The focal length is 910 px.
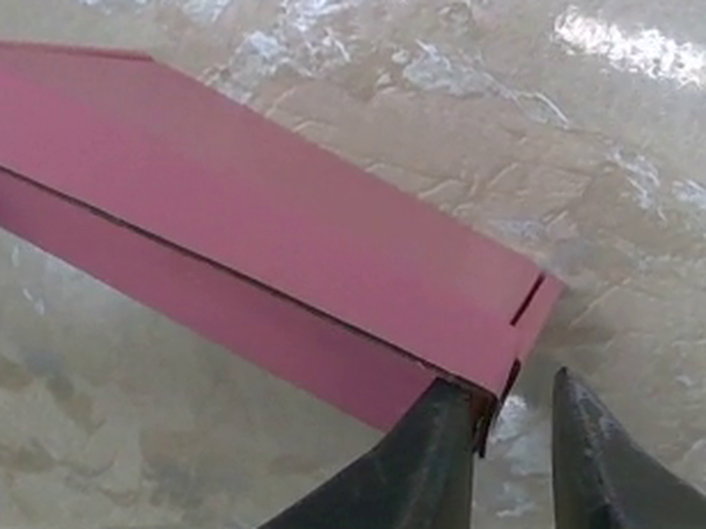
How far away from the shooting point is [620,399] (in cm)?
22.9

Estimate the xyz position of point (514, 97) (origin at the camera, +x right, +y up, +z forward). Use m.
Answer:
(0.042, 0.043, 0.229)

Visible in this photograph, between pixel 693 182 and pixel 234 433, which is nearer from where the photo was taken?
pixel 693 182

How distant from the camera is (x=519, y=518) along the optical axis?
240mm

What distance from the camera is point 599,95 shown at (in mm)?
223

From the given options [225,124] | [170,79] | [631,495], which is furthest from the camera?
[170,79]

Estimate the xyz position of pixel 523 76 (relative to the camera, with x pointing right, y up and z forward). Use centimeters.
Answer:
(4.4, 4.8, 22.8)

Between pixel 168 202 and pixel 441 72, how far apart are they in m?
0.10

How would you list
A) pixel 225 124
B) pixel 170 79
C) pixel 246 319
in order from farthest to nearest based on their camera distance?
pixel 170 79
pixel 225 124
pixel 246 319

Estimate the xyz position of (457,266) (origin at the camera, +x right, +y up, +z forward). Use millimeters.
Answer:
(22, 0, 185)

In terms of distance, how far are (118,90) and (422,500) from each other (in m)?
0.14

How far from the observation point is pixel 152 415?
266 millimetres

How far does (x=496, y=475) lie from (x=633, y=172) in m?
0.09

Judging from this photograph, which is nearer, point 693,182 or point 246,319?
point 246,319

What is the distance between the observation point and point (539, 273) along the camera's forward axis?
0.22 m

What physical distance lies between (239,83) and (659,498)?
0.612 feet

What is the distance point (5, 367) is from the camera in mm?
277

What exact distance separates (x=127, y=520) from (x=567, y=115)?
16.9cm

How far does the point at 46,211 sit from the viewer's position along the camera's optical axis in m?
0.17

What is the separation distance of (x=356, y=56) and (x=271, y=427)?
4.07 inches

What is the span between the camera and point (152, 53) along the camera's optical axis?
0.26 metres

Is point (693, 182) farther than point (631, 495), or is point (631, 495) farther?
point (693, 182)

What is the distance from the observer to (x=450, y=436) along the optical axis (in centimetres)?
11.3
